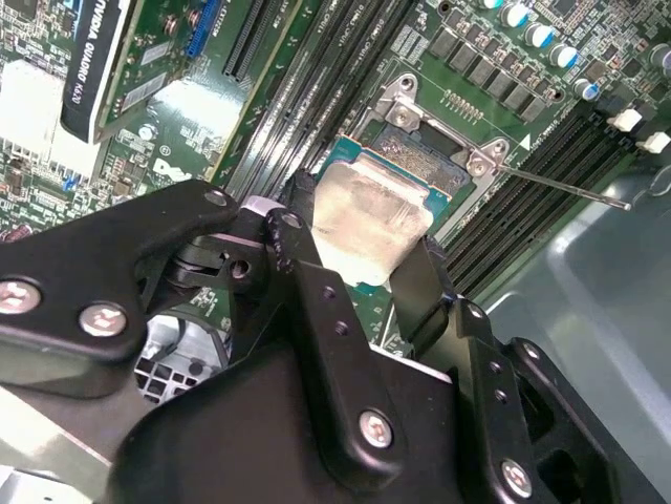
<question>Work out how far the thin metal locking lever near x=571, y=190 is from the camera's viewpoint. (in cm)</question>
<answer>around 15.7 cm</answer>
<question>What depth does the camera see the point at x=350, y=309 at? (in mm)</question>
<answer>around 85 mm</answer>
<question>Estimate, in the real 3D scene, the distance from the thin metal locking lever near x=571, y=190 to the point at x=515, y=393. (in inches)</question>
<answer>around 4.0 in</answer>
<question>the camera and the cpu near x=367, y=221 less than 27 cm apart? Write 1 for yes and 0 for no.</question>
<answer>1</answer>
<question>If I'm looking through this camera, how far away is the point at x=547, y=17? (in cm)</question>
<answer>around 16.8 cm</answer>
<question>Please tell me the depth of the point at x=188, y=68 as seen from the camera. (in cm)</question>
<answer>around 18.4 cm</answer>
